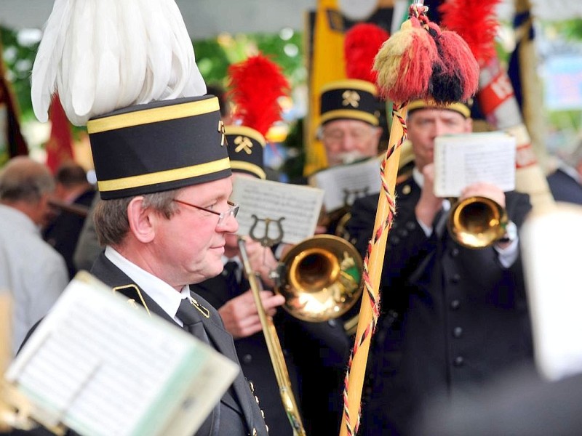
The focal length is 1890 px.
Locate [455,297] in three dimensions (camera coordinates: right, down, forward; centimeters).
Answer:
(84, 41, 966)

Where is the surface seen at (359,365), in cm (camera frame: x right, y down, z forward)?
(22, 47, 601)

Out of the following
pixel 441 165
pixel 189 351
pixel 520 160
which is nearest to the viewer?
pixel 189 351

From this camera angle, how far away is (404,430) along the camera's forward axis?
9742 mm

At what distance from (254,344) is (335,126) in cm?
359

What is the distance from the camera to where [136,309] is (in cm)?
396

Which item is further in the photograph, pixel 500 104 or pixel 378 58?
pixel 500 104

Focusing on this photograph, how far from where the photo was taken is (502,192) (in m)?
9.23

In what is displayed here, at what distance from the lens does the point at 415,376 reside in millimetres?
9711

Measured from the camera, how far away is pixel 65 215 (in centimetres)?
1450

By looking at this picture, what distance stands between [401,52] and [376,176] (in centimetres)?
509

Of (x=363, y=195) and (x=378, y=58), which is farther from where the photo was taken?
(x=363, y=195)

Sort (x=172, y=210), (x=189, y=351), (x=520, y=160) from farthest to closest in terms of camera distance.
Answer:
(x=520, y=160) > (x=172, y=210) > (x=189, y=351)

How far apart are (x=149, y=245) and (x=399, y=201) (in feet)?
15.3

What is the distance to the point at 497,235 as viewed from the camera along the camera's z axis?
928cm

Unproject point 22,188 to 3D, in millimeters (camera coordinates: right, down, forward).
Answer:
(-1863, -205, 13133)

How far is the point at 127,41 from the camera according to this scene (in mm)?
5750

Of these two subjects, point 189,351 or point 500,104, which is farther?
point 500,104

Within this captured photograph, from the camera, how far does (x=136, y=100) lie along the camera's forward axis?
5.89m

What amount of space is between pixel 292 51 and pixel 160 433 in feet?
81.8

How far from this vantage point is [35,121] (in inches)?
1260

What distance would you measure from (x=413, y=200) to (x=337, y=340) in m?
1.29

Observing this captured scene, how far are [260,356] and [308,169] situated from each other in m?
6.15
